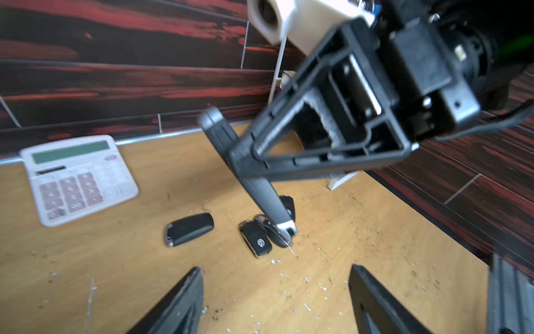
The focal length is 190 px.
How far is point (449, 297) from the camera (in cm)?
35.7
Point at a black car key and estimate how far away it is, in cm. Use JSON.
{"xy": [253, 233], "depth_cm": 33.0}
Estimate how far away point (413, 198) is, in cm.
57.1
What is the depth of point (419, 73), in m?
0.08
